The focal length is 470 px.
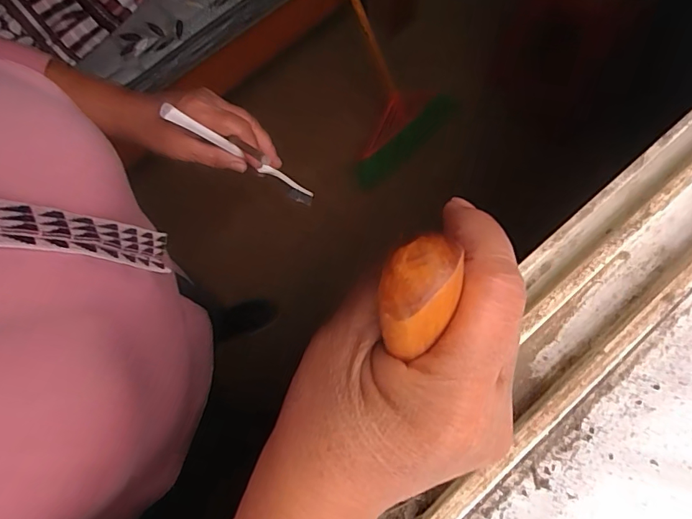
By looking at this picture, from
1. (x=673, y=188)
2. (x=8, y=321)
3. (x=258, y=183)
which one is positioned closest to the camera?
(x=8, y=321)

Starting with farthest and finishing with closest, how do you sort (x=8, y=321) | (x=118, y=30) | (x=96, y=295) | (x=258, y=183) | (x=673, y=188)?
(x=258, y=183) > (x=118, y=30) > (x=673, y=188) > (x=96, y=295) > (x=8, y=321)

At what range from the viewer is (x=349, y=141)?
4.609ft

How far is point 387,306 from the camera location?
112 mm

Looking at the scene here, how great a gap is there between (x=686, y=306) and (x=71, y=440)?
0.358 meters

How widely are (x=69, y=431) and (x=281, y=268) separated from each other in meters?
1.396

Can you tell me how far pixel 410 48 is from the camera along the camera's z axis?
1444 mm

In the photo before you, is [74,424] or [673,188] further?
[673,188]

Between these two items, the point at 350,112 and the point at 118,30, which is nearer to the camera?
the point at 118,30

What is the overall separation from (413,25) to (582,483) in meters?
1.427

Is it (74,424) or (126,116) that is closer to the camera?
(74,424)

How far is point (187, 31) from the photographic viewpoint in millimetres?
982

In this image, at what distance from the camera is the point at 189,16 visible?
3.249 ft

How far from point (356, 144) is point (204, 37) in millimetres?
538

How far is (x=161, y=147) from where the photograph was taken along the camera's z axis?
0.410 m

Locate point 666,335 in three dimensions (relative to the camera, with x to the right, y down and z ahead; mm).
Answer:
(200, 48, 289)

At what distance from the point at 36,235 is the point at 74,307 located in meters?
0.040

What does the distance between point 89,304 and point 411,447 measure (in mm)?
202

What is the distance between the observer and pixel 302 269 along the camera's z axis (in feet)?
5.312

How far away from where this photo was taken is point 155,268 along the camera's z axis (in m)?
0.326

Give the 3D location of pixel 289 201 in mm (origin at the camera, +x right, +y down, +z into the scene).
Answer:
(-188, -192, 1577)

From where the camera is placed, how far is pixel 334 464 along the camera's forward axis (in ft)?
0.467

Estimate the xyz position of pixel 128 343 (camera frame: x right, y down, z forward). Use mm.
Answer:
(-127, 49, 280)
